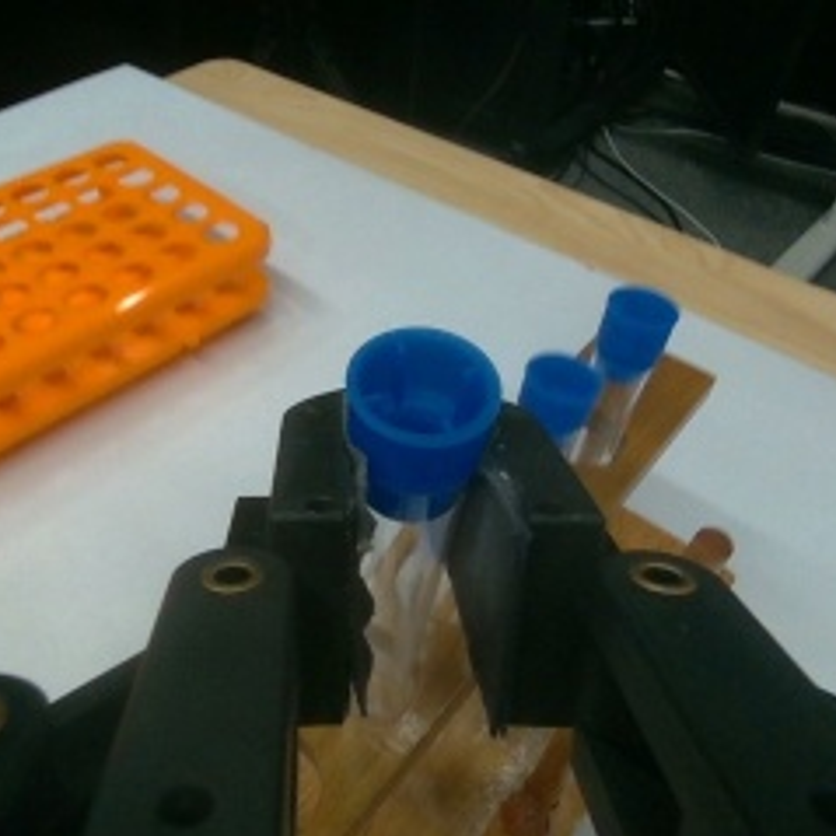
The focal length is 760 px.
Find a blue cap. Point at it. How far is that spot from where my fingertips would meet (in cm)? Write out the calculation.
Where the fingertips would meet: pixel (387, 463), depth ≈ 11.2 cm
Blue cap: pixel (424, 397), depth ≈ 8.6 cm
Forward = object depth − fingertip depth = 8.6 − 11.2 = -2.6 cm
Right of the fingertips ≈ 0.2 cm
Down from the fingertips ≈ -0.9 cm
Straight-line distance = √(forward² + right² + down²) = √((-2.6)² + 0.2² + (-0.9)²) = 2.8 cm
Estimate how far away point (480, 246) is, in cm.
41.1
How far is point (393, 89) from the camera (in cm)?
157.2
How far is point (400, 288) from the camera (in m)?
0.386
